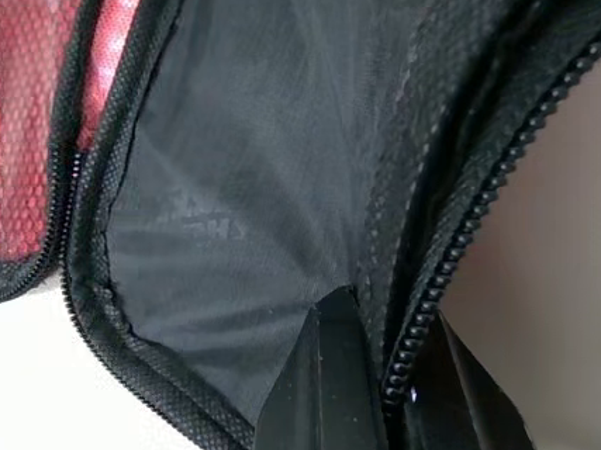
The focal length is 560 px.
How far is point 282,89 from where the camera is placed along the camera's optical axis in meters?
0.119

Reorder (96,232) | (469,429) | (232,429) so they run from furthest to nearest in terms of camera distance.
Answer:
(96,232) → (232,429) → (469,429)

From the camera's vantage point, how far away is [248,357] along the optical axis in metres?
0.113

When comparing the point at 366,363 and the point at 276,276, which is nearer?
the point at 366,363

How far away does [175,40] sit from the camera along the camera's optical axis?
0.142 metres

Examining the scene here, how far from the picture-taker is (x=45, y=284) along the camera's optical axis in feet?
0.523

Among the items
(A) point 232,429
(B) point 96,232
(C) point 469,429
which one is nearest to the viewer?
(C) point 469,429

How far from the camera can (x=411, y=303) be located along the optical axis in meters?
0.066

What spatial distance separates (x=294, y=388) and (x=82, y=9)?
12.8cm

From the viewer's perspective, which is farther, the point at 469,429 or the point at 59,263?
the point at 59,263

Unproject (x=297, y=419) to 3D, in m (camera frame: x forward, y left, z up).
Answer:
(0.063, 0.000, -0.022)

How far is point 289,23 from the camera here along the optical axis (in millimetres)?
121

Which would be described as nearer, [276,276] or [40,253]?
[276,276]

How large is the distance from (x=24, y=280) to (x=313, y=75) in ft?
0.335

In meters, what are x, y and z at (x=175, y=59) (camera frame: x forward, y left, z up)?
(0.141, 0.031, 0.041)

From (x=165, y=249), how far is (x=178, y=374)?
2.9 cm

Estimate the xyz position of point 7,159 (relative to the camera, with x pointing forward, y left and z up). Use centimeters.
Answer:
(16.7, 8.7, 1.9)

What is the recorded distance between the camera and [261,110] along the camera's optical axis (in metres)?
0.121

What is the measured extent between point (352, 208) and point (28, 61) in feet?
0.393

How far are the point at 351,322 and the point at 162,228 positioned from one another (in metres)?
0.072

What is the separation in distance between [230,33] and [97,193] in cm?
5.5

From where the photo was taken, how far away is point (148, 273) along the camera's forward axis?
134 mm

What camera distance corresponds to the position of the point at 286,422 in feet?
0.206
